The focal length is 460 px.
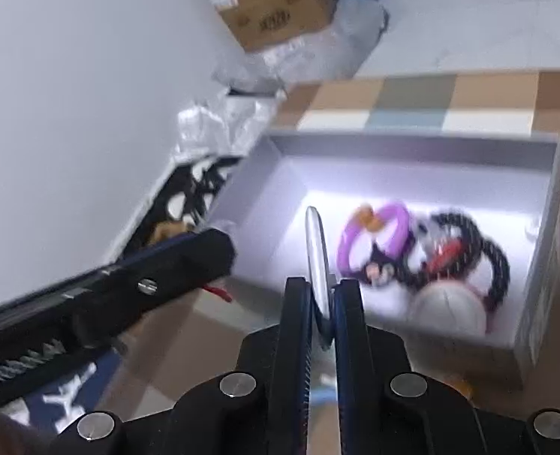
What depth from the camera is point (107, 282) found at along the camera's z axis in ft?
0.406

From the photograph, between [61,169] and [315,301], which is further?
[61,169]

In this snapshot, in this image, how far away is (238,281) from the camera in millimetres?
234

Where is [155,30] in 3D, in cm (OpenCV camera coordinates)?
(-32.2, -48.1, 105.2)

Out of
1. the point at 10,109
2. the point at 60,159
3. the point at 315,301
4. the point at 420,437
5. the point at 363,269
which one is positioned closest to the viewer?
the point at 420,437

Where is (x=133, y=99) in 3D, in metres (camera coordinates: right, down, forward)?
(-0.359, -0.300, 1.054)

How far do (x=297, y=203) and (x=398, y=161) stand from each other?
0.305ft

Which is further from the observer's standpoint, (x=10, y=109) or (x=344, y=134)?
(x=10, y=109)

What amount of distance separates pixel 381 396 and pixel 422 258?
0.516 ft

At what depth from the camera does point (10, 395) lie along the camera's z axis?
0.090m

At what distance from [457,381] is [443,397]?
0.133m

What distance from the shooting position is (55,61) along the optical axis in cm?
89.0

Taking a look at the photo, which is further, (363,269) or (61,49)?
(61,49)

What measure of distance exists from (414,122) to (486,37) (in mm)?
823

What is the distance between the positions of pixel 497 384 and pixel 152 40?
1098 mm

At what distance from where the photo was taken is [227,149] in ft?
3.634

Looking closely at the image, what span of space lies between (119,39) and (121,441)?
109.5cm

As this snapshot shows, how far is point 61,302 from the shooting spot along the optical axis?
9.9 centimetres

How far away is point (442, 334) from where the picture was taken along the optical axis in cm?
15.4

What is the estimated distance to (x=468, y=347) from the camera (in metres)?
0.153

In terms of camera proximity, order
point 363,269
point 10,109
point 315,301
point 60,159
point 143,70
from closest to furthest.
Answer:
1. point 315,301
2. point 363,269
3. point 10,109
4. point 60,159
5. point 143,70

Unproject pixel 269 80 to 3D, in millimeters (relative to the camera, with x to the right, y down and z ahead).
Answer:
(-30, -364, 1117)

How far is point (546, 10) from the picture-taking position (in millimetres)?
873
